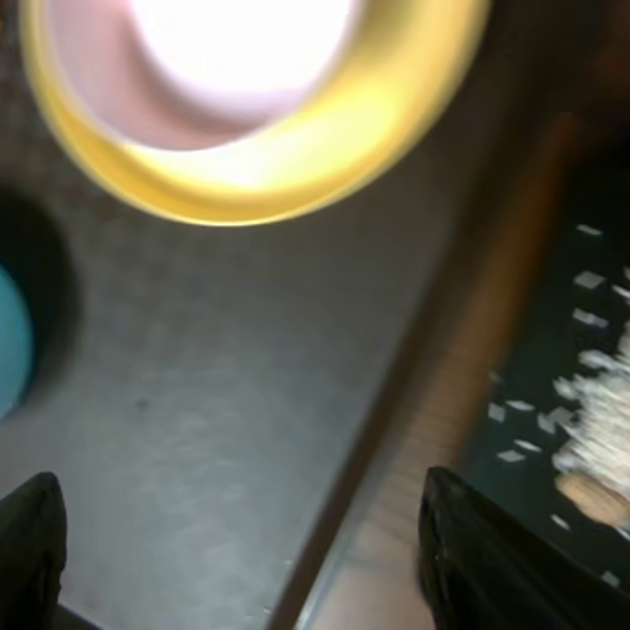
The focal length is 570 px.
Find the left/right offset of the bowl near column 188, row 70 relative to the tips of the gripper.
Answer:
0.8 in to the left
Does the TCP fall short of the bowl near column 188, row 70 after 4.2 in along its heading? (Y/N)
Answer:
Y
